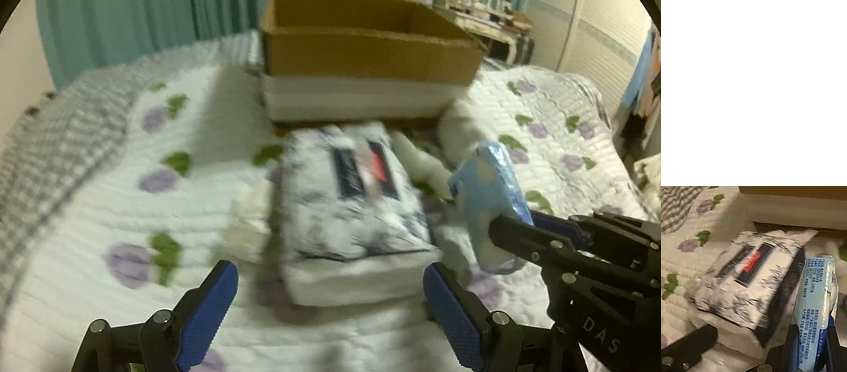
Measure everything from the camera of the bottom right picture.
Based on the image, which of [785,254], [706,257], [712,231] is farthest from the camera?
[712,231]

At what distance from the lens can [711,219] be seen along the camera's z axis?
1.153ft

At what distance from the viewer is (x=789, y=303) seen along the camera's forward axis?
0.559 ft

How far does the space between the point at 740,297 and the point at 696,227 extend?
262 mm

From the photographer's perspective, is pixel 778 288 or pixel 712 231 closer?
pixel 778 288

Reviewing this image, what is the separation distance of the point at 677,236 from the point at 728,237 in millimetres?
133

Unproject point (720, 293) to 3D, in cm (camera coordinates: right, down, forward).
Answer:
(-2.7, 1.1, 15.3)

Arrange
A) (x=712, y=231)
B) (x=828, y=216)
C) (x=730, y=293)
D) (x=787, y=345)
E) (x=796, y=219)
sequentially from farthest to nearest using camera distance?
(x=712, y=231)
(x=796, y=219)
(x=828, y=216)
(x=730, y=293)
(x=787, y=345)

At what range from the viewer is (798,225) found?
23.0 centimetres

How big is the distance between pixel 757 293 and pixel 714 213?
258 millimetres

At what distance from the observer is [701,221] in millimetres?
365

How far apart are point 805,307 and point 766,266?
2.57 inches

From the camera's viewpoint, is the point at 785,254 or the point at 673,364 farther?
the point at 785,254

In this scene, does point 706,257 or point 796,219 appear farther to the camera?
point 706,257

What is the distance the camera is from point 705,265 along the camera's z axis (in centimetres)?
27.6

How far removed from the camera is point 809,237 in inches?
8.28

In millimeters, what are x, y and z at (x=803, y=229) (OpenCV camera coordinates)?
(59, -61, 233)

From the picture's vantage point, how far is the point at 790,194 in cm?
19.9

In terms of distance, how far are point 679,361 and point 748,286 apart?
0.07 m

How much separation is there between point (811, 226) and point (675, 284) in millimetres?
200

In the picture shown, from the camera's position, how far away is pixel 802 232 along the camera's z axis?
222mm

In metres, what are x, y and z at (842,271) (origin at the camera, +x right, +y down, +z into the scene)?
(0.090, -0.008, 0.190)

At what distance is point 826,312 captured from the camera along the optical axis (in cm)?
10.3
